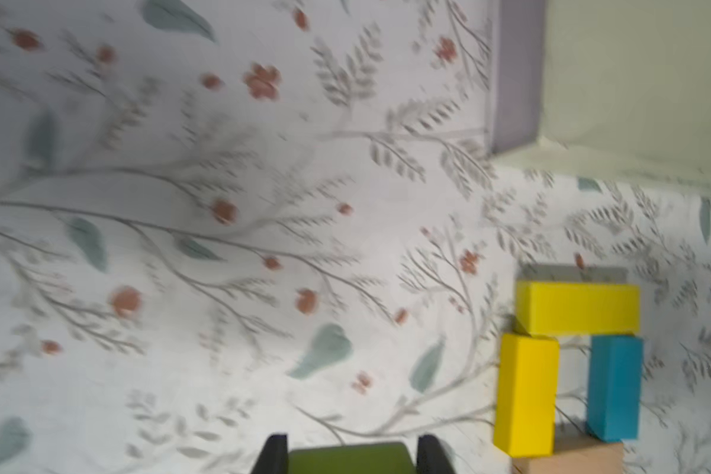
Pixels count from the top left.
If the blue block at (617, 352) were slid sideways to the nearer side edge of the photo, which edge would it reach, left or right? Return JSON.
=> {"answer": "right"}
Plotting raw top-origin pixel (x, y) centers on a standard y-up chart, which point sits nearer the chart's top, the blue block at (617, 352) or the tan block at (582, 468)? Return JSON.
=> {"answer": "the tan block"}
